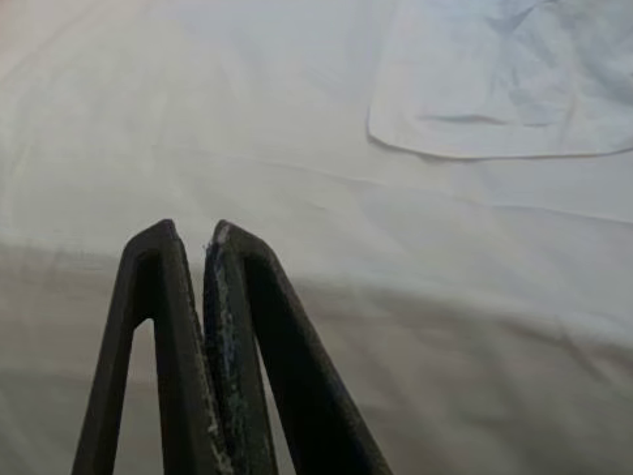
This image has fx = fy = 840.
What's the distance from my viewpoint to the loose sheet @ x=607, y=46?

18.1 inches

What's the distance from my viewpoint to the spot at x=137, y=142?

16.1 inches

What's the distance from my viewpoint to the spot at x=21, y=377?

14.8 inches

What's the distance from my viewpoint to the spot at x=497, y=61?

19.1 inches

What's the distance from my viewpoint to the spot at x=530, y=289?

15.4 inches

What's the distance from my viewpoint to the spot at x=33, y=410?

15.2 inches

